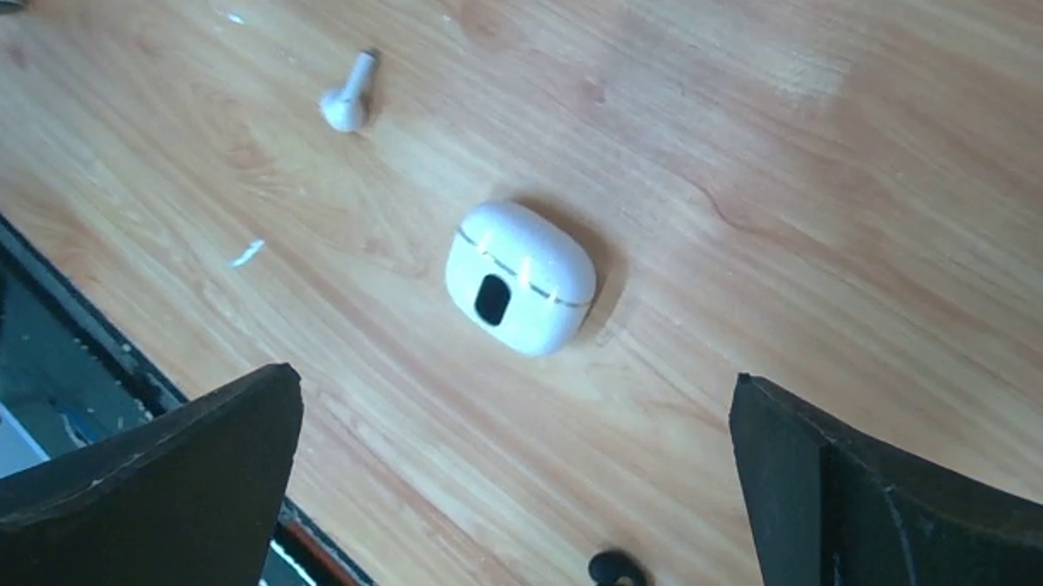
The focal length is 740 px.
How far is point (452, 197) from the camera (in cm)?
27.6
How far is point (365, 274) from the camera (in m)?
0.311
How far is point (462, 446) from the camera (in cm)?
30.5
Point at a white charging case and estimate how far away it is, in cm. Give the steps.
Location: (520, 269)
Opposite edges: (455, 235), (582, 319)
Span in pixels = sqrt((582 - 455)^2 + (319 - 235)^2) = 152 px
Physical span: about 5.2 cm
Distance = focal length * physical span / span in pixels = 740 * 5.2 / 152 = 25.3 cm
